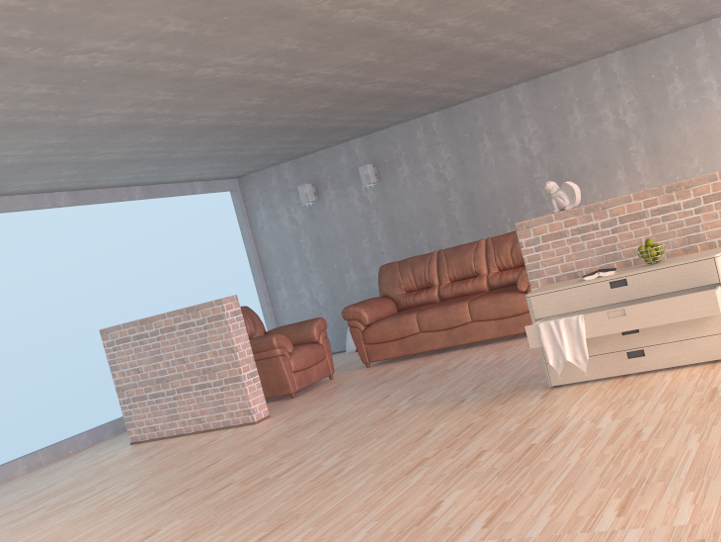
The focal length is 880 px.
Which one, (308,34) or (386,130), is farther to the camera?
(386,130)

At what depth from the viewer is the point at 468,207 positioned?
9.91 metres

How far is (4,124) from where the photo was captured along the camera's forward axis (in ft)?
18.6

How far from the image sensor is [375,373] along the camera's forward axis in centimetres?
827

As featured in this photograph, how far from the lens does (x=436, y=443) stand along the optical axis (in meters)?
4.80

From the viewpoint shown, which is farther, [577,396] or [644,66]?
[644,66]

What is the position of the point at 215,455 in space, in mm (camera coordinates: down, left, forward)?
(1306, 1022, 6236)

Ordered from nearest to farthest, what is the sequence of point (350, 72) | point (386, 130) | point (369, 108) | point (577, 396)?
point (577, 396) → point (350, 72) → point (369, 108) → point (386, 130)

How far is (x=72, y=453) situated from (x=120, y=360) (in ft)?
4.03

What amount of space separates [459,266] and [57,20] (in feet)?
18.1

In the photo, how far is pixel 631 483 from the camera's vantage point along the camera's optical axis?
3.29m

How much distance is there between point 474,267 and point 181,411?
323cm

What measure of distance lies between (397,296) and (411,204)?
1438 mm

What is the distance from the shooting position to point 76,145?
688 centimetres

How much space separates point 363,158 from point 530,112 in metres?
2.12

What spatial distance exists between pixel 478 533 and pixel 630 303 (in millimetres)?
2484

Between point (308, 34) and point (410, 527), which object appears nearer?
point (410, 527)

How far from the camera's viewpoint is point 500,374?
6.43 m

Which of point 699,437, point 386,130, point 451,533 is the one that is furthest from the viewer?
point 386,130

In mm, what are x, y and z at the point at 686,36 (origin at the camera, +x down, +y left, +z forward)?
(-2314, -3219, 8539)

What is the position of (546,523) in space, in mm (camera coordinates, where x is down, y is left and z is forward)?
(912, -672, 3112)

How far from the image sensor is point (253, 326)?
28.8 feet

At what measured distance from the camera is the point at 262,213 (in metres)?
11.3
